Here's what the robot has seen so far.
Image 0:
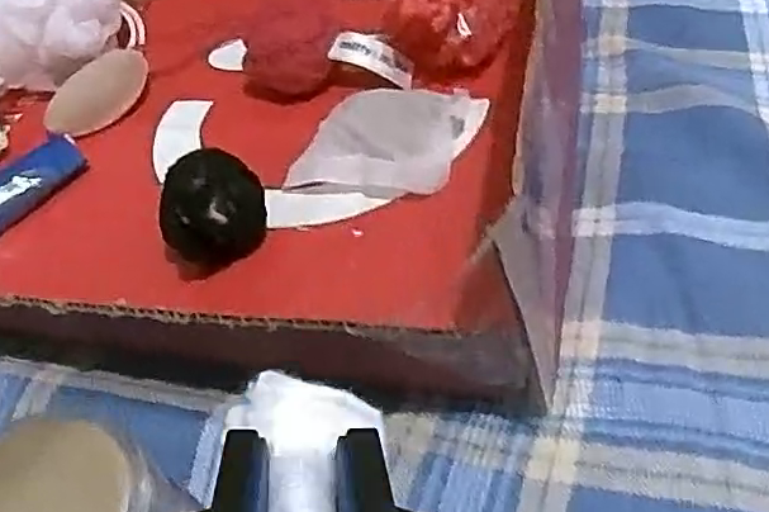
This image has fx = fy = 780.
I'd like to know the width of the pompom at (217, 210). 0.034 meters
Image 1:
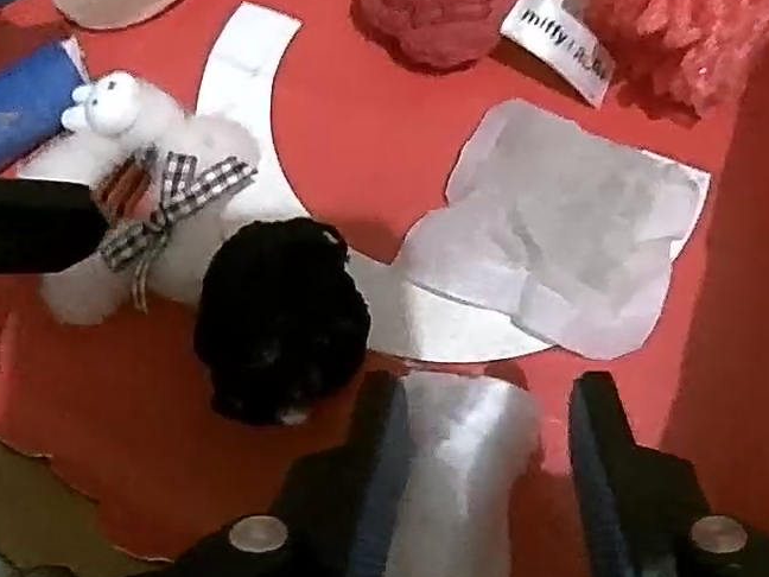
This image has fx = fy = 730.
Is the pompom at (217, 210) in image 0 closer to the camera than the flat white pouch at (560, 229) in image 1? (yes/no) No
